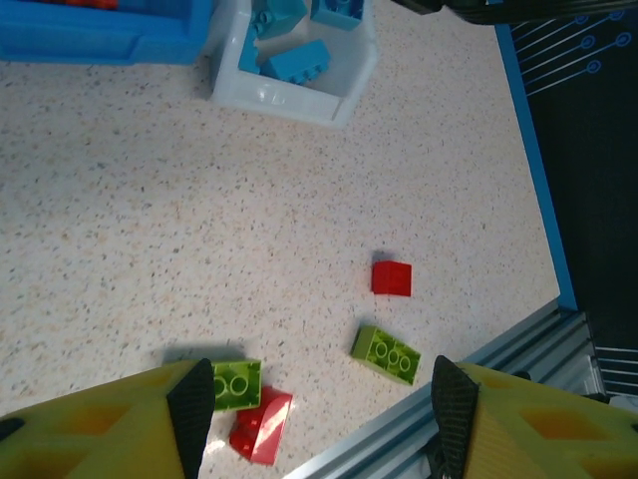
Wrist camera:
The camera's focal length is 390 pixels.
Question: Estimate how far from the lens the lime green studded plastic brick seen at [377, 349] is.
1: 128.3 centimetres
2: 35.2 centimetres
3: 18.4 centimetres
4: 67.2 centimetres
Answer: 2

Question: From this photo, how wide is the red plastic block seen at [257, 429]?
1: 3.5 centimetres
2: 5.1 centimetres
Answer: 1

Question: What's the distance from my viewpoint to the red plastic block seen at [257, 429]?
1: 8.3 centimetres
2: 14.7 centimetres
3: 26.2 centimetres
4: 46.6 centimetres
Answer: 3

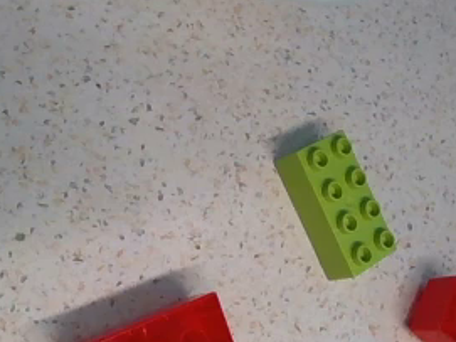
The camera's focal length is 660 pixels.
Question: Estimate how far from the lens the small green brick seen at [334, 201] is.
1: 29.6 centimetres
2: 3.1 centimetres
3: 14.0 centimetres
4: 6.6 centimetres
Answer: 1

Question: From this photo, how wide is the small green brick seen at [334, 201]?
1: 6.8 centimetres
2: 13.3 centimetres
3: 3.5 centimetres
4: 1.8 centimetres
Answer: 3

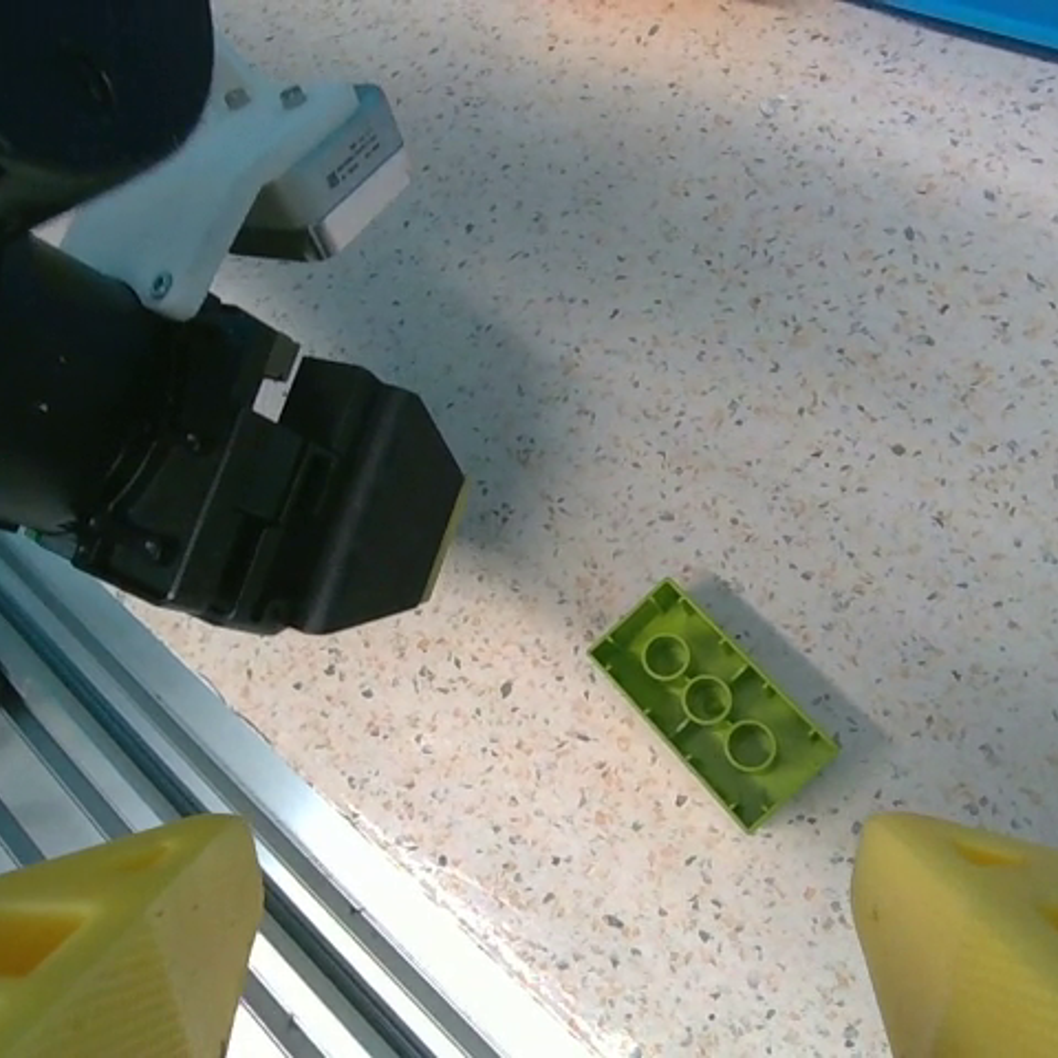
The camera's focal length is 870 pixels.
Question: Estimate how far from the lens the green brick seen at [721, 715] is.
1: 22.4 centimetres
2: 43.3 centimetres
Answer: 1

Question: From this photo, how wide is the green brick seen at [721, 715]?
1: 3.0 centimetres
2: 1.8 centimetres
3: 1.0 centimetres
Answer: 1

